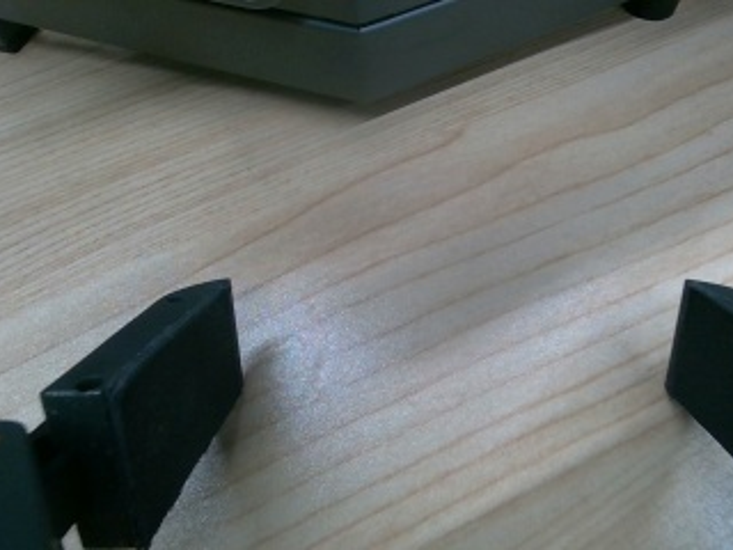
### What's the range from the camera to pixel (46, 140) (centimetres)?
about 10.6 centimetres

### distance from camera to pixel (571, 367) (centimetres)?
about 7.6 centimetres

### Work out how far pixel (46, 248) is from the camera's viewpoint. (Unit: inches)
about 3.7 inches

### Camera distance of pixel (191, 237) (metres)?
about 0.093 metres

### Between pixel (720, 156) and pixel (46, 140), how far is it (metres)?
about 0.137 metres

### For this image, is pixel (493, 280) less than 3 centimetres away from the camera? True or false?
false

